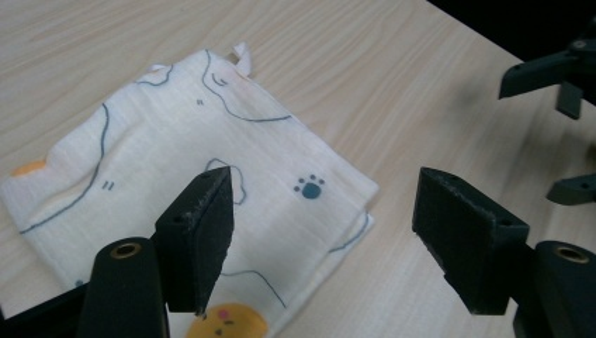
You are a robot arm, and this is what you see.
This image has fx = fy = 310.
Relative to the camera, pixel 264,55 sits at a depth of 10 in.
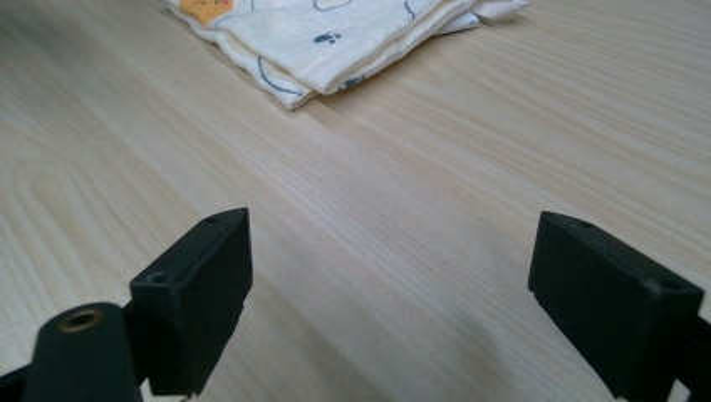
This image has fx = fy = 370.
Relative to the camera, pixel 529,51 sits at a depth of 8 in.
